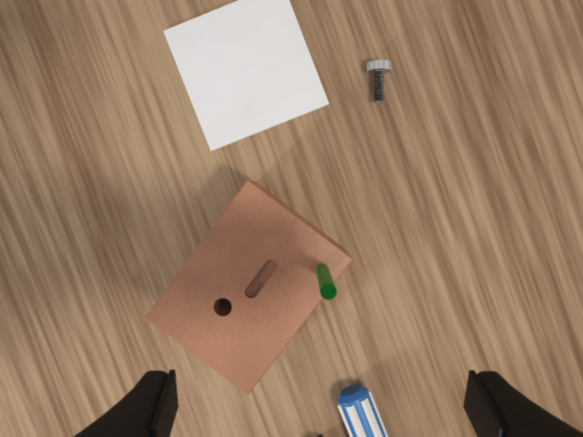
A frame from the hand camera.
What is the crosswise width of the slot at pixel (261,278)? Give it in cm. 0.7
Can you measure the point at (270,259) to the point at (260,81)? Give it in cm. 11.5
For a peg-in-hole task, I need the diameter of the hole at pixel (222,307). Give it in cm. 1.0
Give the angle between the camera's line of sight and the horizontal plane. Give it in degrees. 87
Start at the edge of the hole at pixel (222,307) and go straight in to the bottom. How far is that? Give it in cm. 1.8
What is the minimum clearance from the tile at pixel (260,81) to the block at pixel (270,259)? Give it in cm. 2.8
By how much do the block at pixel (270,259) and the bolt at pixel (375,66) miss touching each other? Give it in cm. 8.1
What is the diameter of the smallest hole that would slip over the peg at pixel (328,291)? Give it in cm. 0.7
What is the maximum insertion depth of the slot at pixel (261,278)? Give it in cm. 0.4
